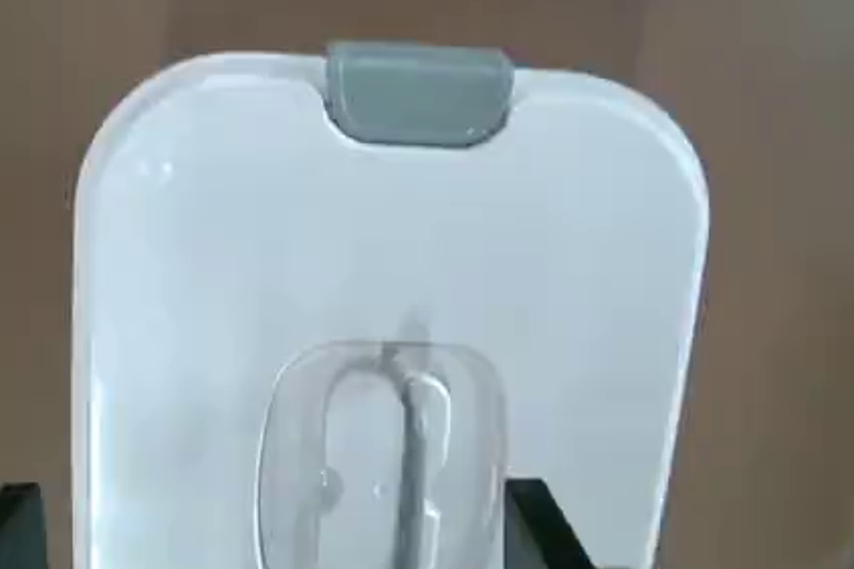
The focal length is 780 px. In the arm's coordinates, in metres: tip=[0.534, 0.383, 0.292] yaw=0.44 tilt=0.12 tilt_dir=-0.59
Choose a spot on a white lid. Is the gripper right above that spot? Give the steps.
White lid: pixel (247, 239)
Spot straight below the gripper: (278, 289)
Error right in the picture ~ -0.011 m
Error up in the picture ~ 0.019 m
Picture right, in the arm's axes = (cos(yaw), sin(yaw)) = (cos(0.44), sin(0.44)) = (0.905, 0.426)
Picture up, in the arm's axes = (-sin(yaw), cos(yaw)) = (-0.426, 0.905)
Move = error right * picture right + error up * picture up = -0.011 * (0.905, 0.426) + 0.019 * (-0.426, 0.905) = (-0.018, 0.013) m
New position = tip + move = (0.534, 0.383) + (-0.018, 0.013) = (0.516, 0.396) m
Length of the move = sqrt((-0.018)**2 + 0.013**2) = 0.022 m
Lined up (within 0.02 m)? 0.022 >= 0.02, so no
